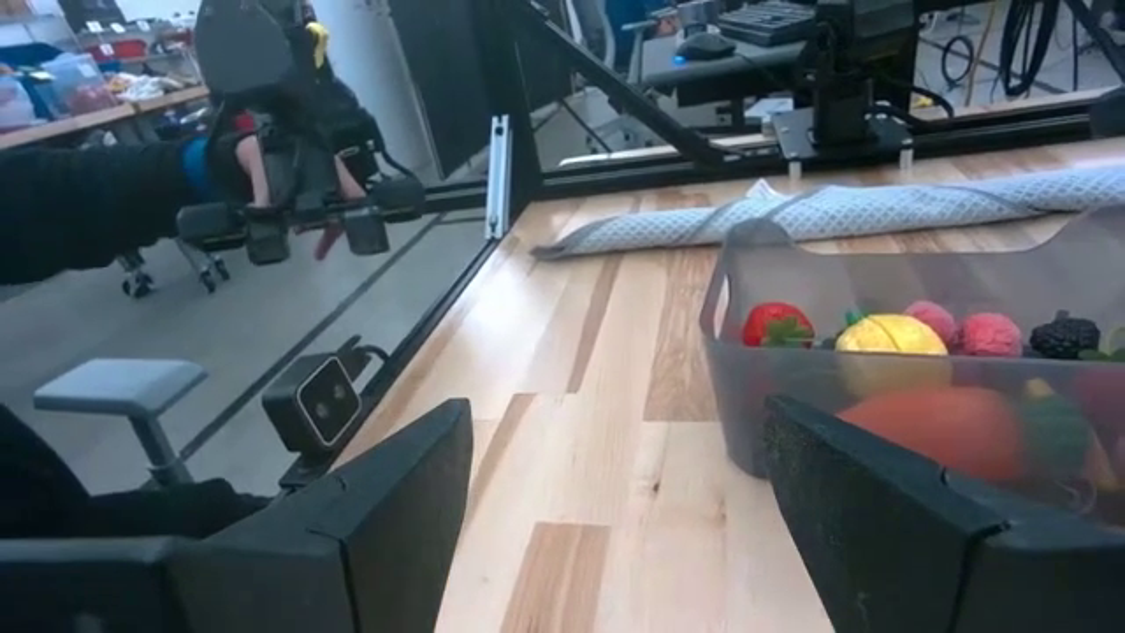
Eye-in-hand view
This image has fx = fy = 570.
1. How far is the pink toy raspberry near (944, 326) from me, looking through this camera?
30.5 cm
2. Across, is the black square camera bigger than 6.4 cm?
no
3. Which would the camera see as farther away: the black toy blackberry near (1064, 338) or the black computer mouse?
the black computer mouse
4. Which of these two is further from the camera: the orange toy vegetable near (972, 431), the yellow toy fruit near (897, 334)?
the yellow toy fruit
